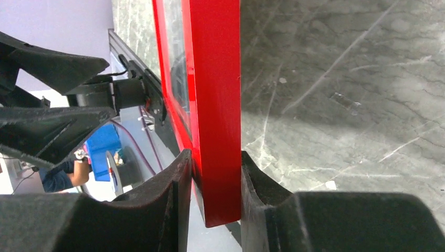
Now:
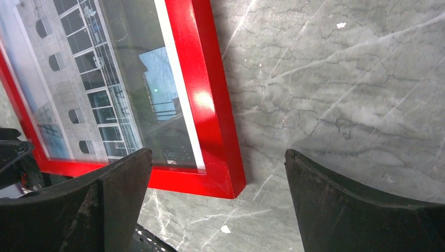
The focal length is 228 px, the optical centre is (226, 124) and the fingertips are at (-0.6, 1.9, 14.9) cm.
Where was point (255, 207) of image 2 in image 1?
[378, 169]
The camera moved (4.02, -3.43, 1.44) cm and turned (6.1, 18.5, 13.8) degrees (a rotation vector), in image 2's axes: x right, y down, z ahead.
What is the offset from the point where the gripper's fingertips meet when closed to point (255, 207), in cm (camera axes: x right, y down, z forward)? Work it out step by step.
Same point in image 1: (378, 169)
Lens distortion: small
Corrected for the turn = (378, 169) rotated by (-6.1, -18.5, -13.8) degrees = (298, 161)
Disparity in y = 161 − 207 = -46 px
Pixels from centre = 161 − 124 = 37 px
Depth = (focal length × move down − pixels from centre × move ahead) / disparity = (228 × (-3.43) − 37 × 1.44) / (-46) = (-782.04 − 53.28) / (-46) = -835.32 / (-46) = 18.2 cm
Right of the camera = (x − centre x) × depth / focal length = (255 − 226) × 18.2 / 228 = 2.3 cm
Down from the camera = (y − centre y) × depth / focal length = (207 − 124) × 18.2 / 228 = 6.6 cm
Offset = (right, down, depth) − fingertips = (2.3, 6.6, 18.2) − (-0.6, 1.9, 14.9) = (2.9, 4.7, 3.3) cm
If I closed now, would that point be between the fingertips? no
